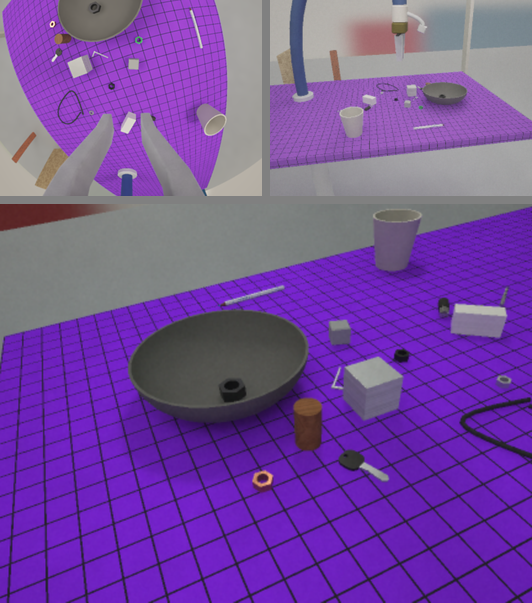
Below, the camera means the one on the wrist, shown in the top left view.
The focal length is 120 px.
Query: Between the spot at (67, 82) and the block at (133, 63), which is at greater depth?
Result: the spot at (67, 82)
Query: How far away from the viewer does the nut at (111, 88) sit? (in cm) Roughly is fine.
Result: 32 cm
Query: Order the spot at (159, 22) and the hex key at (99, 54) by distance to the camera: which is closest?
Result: the spot at (159, 22)
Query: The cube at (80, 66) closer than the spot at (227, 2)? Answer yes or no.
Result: yes
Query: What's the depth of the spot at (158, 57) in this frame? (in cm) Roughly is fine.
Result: 28 cm
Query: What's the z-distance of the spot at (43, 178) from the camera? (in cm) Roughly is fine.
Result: 108 cm
